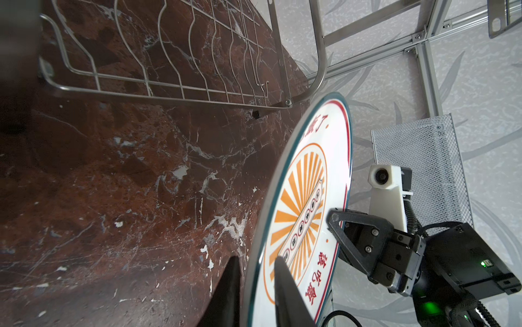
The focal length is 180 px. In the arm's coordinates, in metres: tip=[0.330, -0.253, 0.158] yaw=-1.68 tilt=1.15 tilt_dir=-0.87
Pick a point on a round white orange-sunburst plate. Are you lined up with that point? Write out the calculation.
Round white orange-sunburst plate: at (308, 188)
Going straight down, the gripper lands at: (126, 245)
Gap right in the picture: about 0.067 m
Gap up in the picture: about 0.045 m
Picture right, in the arm's axes = (cos(yaw), sin(yaw)) = (cos(-1.68), sin(-1.68)) = (-0.109, -0.994)
Picture up, in the arm's axes = (-sin(yaw), cos(yaw)) = (0.994, -0.109)
Move = gap right * picture right + gap up * picture up = 0.067 * (-0.109, -0.994) + 0.045 * (0.994, -0.109) = (0.037, -0.072) m
Goal = tip + move = (0.330, -0.253) + (0.037, -0.072) = (0.367, -0.325) m
Length of the move = sqrt(0.037^2 + (-0.072)^2) = 0.081 m
Lined up (within 0.02 m)? 0.081 >= 0.02, so no
